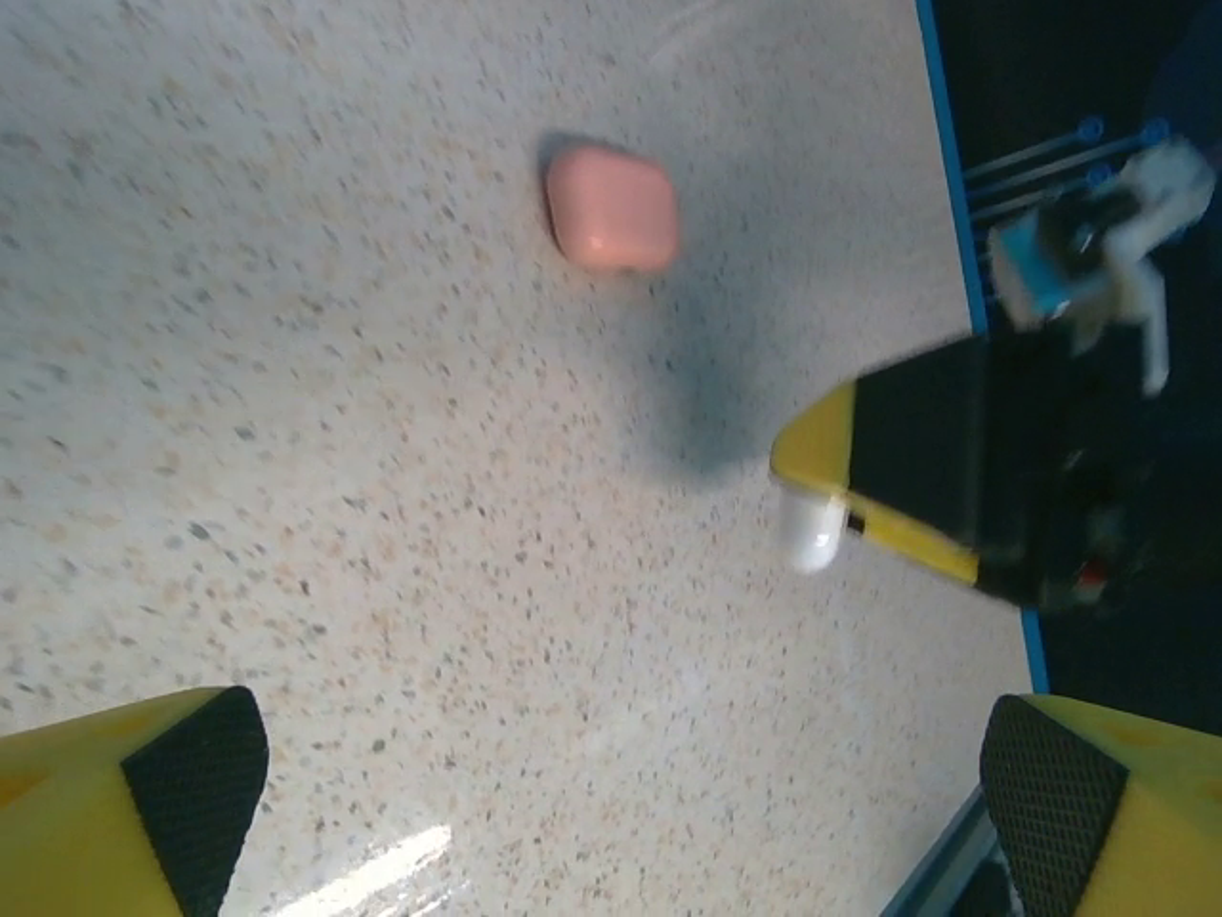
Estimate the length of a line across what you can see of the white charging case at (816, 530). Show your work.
True size ≈ 2.1 cm
Opposite edges: (779, 530), (844, 530)
Size in pixels = 844 - 779 = 65 px
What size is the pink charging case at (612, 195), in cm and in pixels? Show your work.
True size ≈ 4.2 cm
Opposite edges: (612, 151), (612, 268)
Size in pixels = 268 - 151 = 117 px
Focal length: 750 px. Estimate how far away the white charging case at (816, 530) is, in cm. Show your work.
Depth = focal length * true size / size in pixels = 750 * 2.1 / 65 = 24.2 cm
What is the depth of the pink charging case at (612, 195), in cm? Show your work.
Depth = focal length * true size / size in pixels = 750 * 4.2 / 117 = 26.9 cm
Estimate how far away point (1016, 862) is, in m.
0.085
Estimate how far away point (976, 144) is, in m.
0.632
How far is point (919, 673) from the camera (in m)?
0.444
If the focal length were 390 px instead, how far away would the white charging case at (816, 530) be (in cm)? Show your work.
Depth = focal length * true size / size in pixels = 390 * 2.1 / 65 = 12.6 cm
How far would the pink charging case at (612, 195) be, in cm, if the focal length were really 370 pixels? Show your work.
Depth = focal length * true size / size in pixels = 370 * 4.2 / 117 = 13.3 cm
